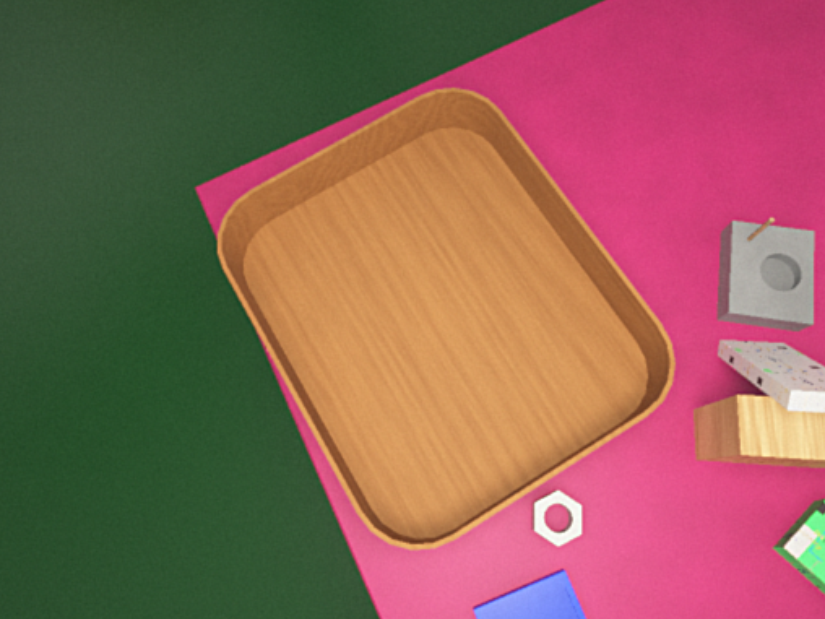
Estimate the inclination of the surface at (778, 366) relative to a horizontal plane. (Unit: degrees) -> 60 degrees
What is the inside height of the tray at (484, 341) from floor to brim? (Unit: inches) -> 2.3 inches
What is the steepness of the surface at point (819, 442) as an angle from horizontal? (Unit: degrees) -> 0 degrees
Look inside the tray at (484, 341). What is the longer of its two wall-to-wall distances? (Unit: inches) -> 13.6 inches
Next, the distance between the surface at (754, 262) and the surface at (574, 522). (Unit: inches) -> 11.3 inches
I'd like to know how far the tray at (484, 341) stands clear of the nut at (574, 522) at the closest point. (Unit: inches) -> 0.5 inches
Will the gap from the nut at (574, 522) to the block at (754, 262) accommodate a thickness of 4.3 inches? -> Yes
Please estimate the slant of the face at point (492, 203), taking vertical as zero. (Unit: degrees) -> 90 degrees
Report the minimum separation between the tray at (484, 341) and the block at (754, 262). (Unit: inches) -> 3.0 inches
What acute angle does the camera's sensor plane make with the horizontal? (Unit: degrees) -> 17 degrees
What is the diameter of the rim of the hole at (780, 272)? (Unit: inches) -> 1.4 inches
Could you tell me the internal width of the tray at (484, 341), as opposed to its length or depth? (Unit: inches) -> 11.2 inches
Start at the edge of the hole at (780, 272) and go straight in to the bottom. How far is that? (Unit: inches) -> 0.5 inches
